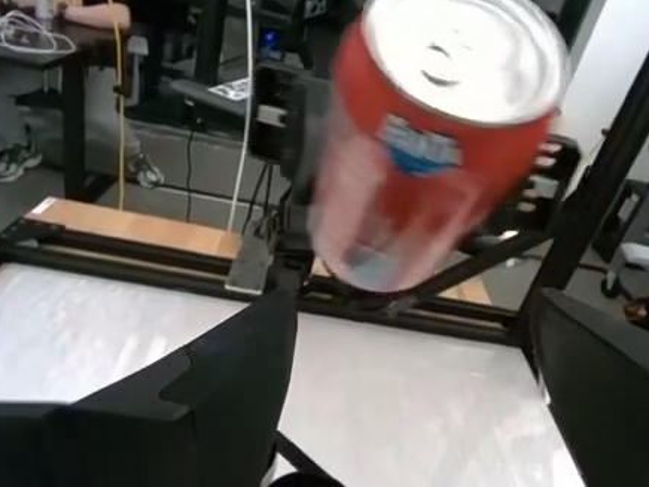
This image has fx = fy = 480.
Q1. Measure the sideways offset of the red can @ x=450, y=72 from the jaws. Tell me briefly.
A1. Close to 11 millimetres to the right.

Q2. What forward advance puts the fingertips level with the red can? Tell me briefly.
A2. 32 millimetres along the approach axis.

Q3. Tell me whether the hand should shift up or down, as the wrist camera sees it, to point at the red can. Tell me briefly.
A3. Up, in its own frame.

